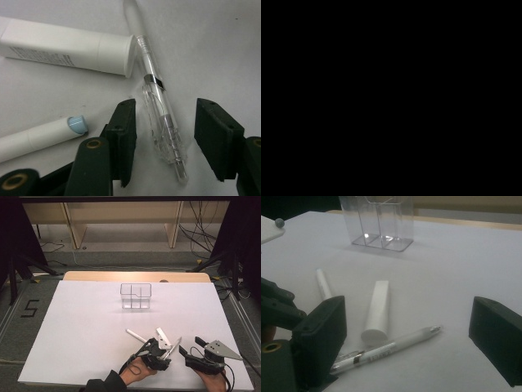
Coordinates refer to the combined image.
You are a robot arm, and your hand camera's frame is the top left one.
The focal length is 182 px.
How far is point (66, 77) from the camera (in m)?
0.123
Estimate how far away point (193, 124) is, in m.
0.119
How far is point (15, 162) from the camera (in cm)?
10.1
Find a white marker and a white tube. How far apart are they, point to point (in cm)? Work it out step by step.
White marker: at (27, 140), depth ≈ 9.6 cm
White tube: at (58, 46), depth ≈ 10.7 cm
Difference in the image plane ≈ 5.4 cm
Depth difference = 10.7 - 9.6 = 1.1 cm
Total distance = sqrt(difference in the image plane^2 + depth difference^2) = sqrt(5.4^2 + 1.1^2) = 5.5 cm
